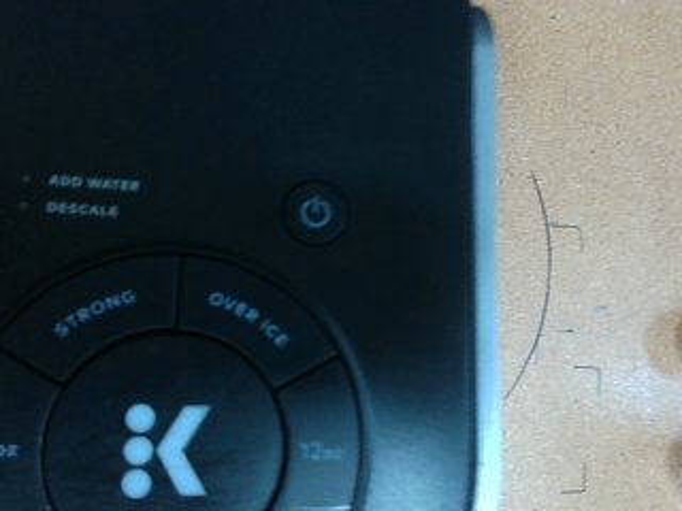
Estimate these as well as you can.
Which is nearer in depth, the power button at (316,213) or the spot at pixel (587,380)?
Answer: The power button at (316,213)
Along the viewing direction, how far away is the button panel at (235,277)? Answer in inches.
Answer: ~4.5 in
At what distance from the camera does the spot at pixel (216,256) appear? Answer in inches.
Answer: ~4.5 in
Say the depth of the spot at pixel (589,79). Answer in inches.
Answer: ~18.8 in
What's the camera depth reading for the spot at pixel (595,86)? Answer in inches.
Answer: ~18.8 in
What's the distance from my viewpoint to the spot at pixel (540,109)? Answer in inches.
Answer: ~18.4 in
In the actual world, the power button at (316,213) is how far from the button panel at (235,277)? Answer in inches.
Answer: ~0.7 in
